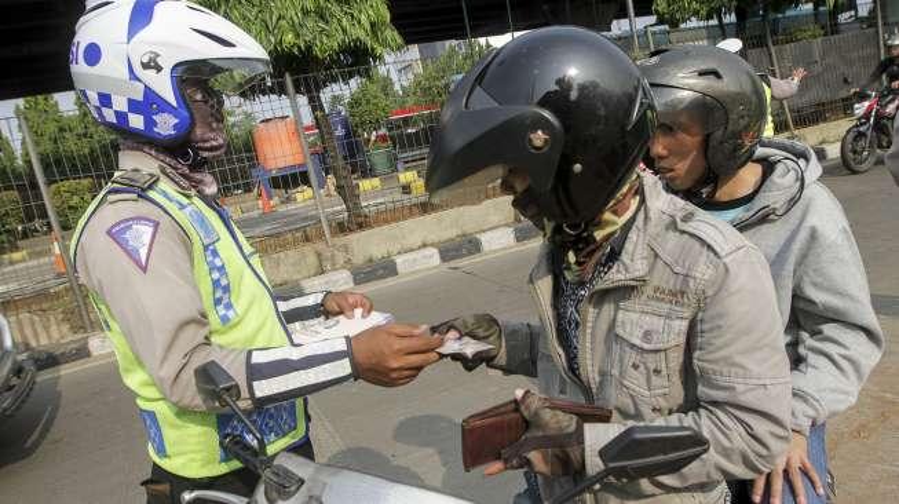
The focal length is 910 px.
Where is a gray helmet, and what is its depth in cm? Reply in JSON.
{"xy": [711, 99], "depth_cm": 165.2}
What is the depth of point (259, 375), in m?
1.42
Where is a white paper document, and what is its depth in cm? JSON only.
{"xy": [336, 327], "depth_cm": 162.8}
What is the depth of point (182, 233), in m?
1.52
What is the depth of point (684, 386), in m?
1.32
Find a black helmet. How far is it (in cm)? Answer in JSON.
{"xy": [548, 120], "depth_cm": 123.5}
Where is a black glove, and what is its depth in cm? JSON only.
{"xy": [547, 439], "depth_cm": 119.5}
